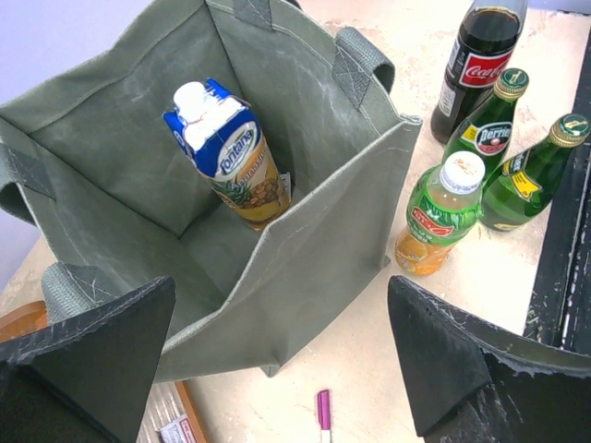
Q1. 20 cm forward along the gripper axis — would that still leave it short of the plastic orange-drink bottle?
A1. no

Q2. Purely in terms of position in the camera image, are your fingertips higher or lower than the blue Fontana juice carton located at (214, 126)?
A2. lower

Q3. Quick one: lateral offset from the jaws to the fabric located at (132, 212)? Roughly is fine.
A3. left by 19 cm

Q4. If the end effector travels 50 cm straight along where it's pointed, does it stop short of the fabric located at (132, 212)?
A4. no

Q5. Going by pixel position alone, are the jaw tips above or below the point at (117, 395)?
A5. above

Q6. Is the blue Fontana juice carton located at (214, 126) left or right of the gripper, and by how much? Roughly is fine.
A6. left by 7 cm

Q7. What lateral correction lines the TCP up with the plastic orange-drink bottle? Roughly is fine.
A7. right by 13 cm

